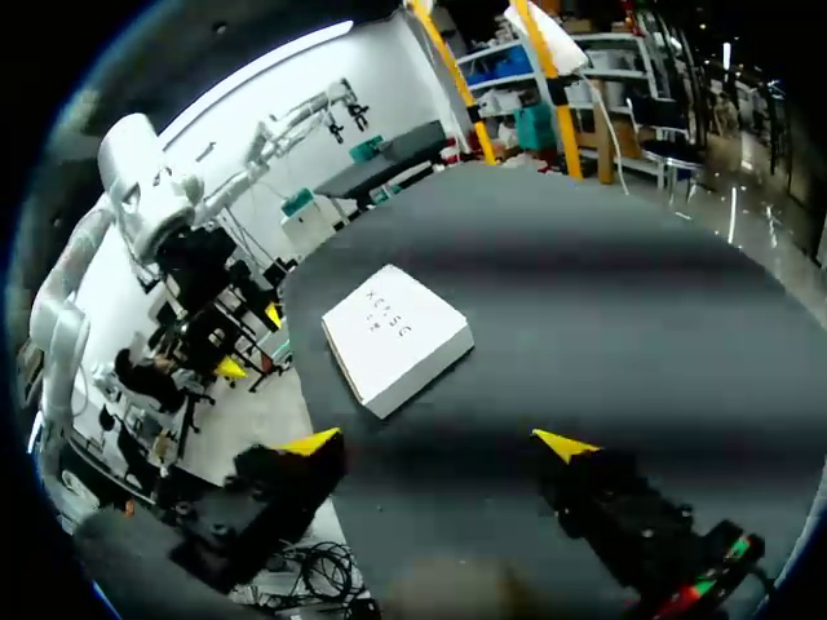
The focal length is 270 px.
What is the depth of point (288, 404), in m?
1.503
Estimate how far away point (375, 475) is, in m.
0.257
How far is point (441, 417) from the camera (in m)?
0.277
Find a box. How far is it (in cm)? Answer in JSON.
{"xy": [394, 339], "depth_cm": 31.7}
